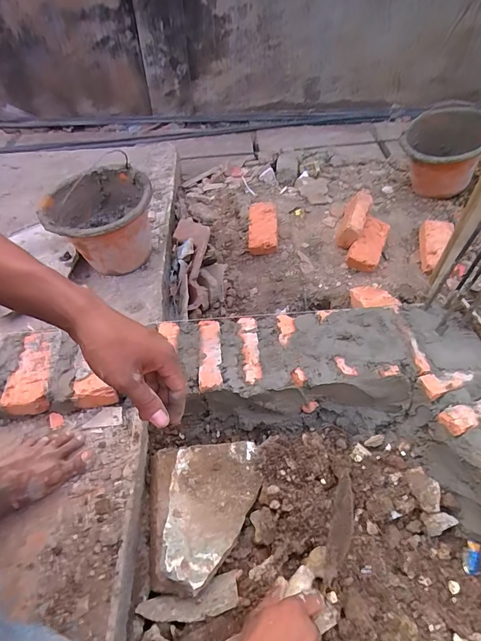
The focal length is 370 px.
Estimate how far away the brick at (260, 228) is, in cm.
103.5
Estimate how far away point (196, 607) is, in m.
0.528
